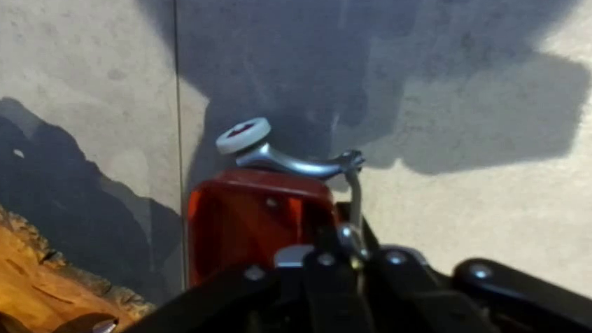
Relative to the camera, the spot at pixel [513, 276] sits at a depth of 12.3 cm.
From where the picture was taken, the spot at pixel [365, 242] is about 14.3 cm away.
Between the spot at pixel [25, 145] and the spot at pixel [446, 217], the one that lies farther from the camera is the spot at pixel [25, 145].
